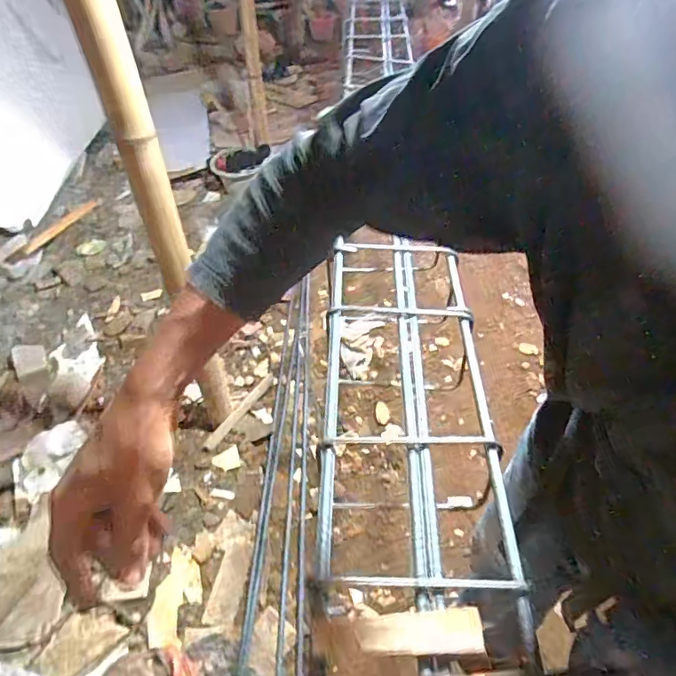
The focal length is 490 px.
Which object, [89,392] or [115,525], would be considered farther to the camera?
[89,392]

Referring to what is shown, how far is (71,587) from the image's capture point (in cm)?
37.9

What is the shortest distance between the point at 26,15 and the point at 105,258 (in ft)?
3.953

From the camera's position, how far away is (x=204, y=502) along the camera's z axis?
1360mm

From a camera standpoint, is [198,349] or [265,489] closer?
[198,349]

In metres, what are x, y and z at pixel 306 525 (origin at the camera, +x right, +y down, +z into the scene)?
(-0.080, 0.482, 1.279)

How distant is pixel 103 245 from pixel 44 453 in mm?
1030

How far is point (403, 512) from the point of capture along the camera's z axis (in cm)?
131.6

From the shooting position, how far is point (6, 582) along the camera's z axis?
1.179m

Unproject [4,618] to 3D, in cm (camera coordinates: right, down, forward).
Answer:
(-75.7, 63.8, 113.1)

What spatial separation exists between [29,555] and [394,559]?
89.1 cm

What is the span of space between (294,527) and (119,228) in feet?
5.228

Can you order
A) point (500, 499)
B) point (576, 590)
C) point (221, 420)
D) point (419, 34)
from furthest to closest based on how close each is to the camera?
point (419, 34) → point (221, 420) → point (576, 590) → point (500, 499)

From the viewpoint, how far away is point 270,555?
4.124 ft

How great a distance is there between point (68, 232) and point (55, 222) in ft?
0.269

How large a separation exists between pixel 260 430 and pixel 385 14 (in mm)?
1369

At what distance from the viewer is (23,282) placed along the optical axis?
1.934m

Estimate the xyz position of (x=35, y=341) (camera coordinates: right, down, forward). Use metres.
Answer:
(-1.093, 0.013, 1.780)

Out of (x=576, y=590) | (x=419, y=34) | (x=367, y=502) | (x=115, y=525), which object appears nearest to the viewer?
(x=115, y=525)

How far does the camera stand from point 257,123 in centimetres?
255.4

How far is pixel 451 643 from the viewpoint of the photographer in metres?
0.422

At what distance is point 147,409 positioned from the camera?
1.185 feet
